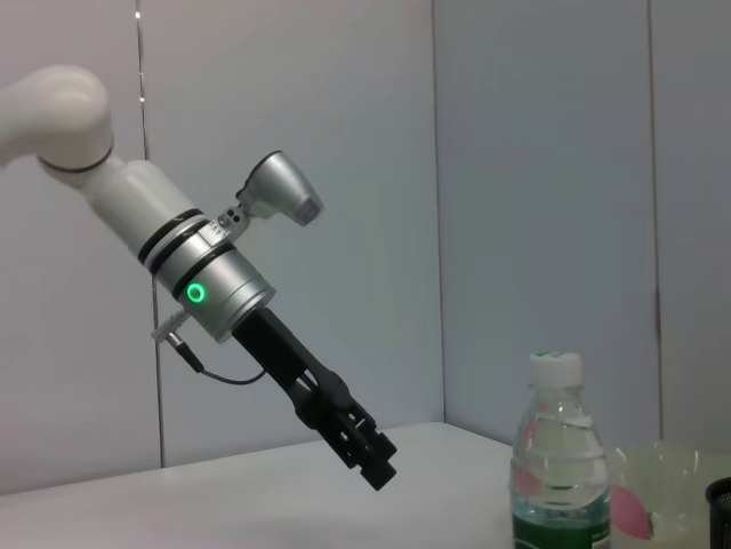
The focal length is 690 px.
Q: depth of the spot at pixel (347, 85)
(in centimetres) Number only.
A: 93.1
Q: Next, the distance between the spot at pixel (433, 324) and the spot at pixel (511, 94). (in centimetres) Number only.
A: 34.3
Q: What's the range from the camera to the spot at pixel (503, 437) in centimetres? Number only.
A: 89.1
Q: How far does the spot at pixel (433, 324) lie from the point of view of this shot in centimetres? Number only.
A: 100.3
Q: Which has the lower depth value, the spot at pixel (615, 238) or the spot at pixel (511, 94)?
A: spot at pixel (615, 238)
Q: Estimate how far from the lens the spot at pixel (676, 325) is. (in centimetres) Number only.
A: 64.3
